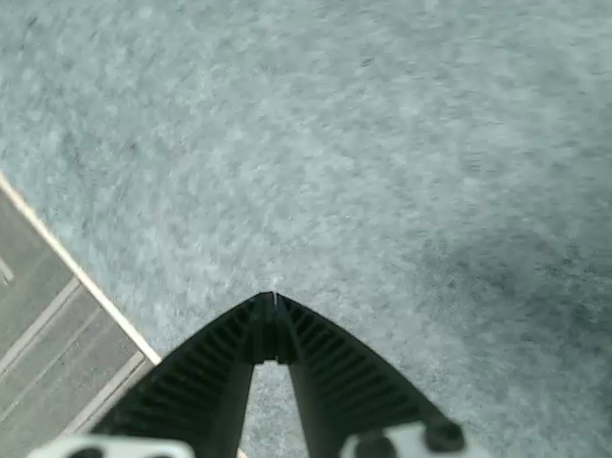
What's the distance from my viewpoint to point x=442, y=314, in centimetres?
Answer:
23.0 centimetres.
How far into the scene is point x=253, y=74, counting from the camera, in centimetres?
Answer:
25.0 centimetres.
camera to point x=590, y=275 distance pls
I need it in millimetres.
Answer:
218 millimetres.
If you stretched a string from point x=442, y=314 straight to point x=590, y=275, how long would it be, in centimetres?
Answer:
7.3 centimetres.
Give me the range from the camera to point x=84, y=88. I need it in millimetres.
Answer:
269 millimetres.
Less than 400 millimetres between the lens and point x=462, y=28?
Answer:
Yes.
